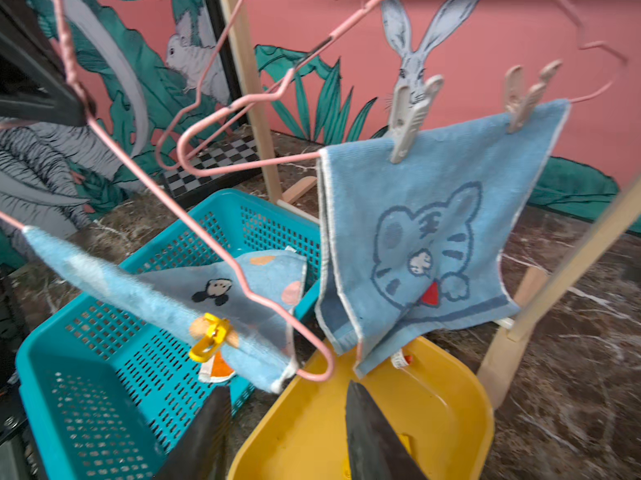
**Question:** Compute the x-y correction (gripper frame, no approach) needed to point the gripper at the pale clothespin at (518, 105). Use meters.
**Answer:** To center the pale clothespin at (518, 105) on the tool axis, the gripper moves 0.205 m to the right and 0.080 m up.

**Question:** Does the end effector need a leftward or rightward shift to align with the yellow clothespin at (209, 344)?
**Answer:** Left, no doubt.

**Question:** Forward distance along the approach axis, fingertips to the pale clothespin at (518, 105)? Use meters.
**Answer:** About 0.206 m along the axis.

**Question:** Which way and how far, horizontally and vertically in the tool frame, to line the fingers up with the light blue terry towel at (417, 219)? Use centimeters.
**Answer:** Move the gripper 13.8 cm to the right and 2.2 cm down.

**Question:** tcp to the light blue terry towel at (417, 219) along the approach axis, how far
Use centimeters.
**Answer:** Estimated 20.7 cm.

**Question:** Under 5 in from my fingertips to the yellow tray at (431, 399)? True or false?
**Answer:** false

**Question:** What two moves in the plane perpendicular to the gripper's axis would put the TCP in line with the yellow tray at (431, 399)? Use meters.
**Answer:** In the end effector's frame, pointing the fingers straight at the yellow tray at (431, 399) calls for a shift of 0.164 m to the right and 0.198 m down.

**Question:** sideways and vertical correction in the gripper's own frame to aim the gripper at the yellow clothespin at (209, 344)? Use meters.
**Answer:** The in-plane displacement from the gripper axis to the yellow clothespin at (209, 344) amounts to 0.053 m to the left and 0.058 m down.

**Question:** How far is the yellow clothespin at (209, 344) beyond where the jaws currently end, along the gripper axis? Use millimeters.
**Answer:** I'd say 79 mm.

